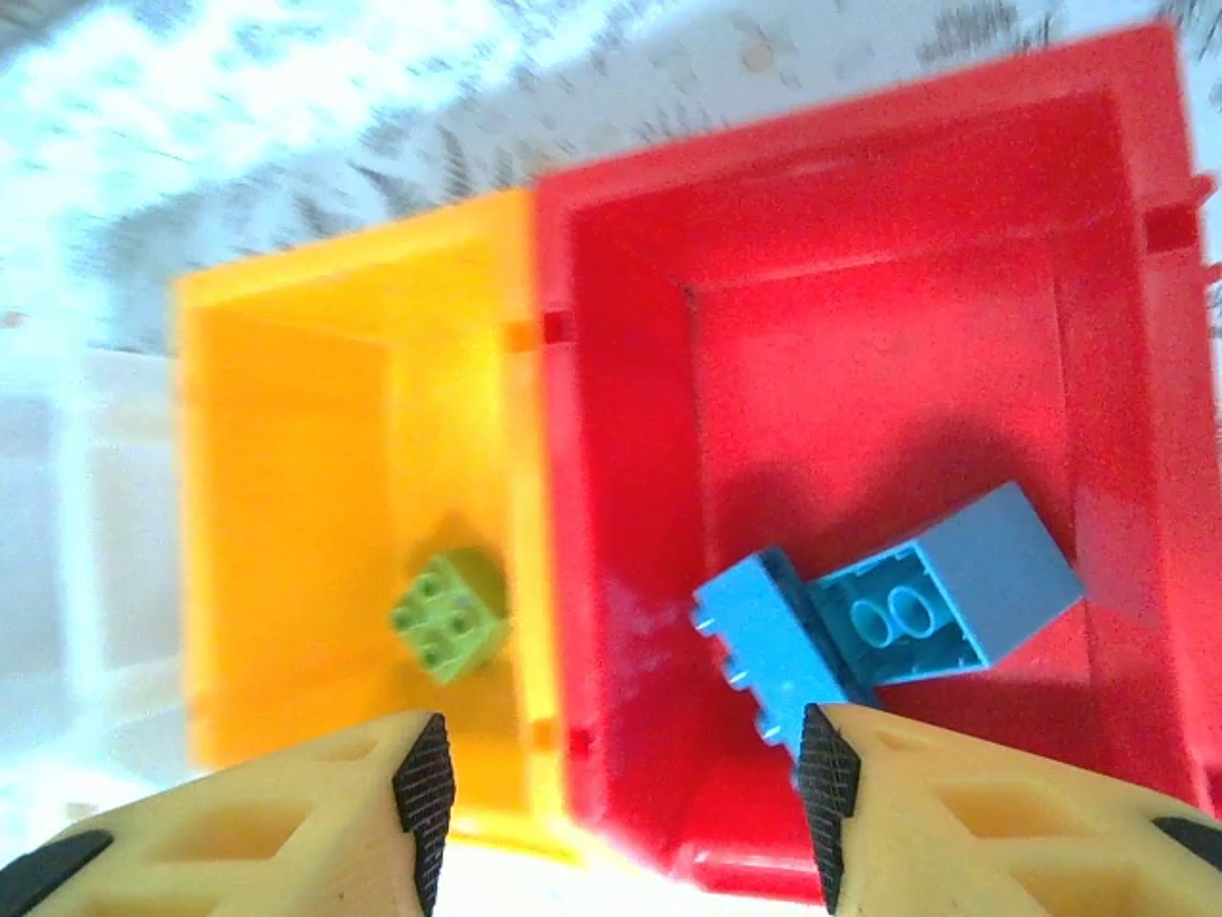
* **which nearer the lime green lego seen at (447,616) vs the light blue lego seen at (944,602):** light blue lego
* **width (the light blue lego seen at (944,602)) (m):** 0.03
* **width (the lime green lego seen at (447,616)) (m):** 0.04
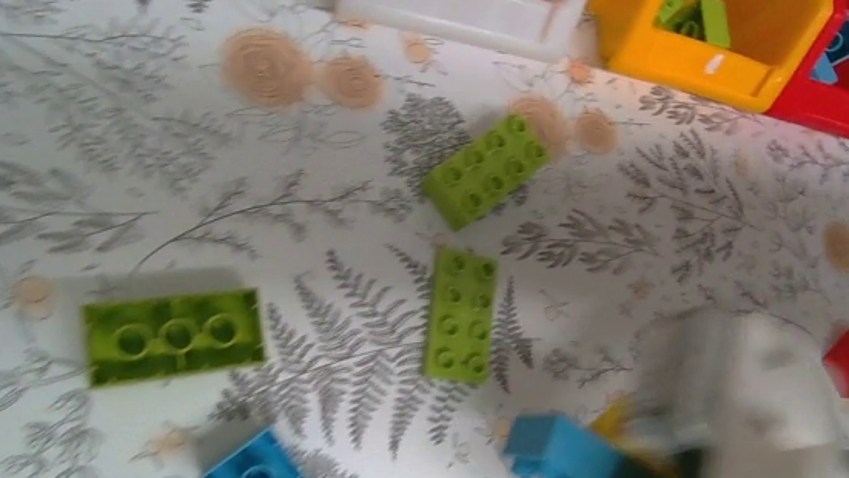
* **width (the lime green brick seen at (458,335)) (m):** 0.03
